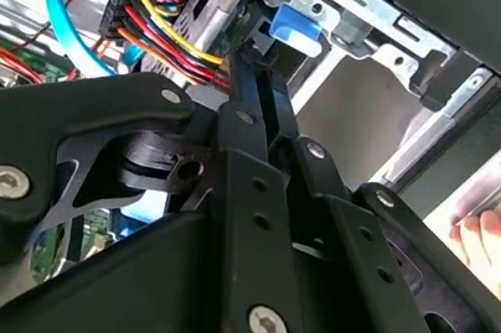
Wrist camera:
> Depth estimate for the disk, please. No need to be exact.
15 cm
> Edge to edge, how wide is the disk? No need to be exact.
1 cm
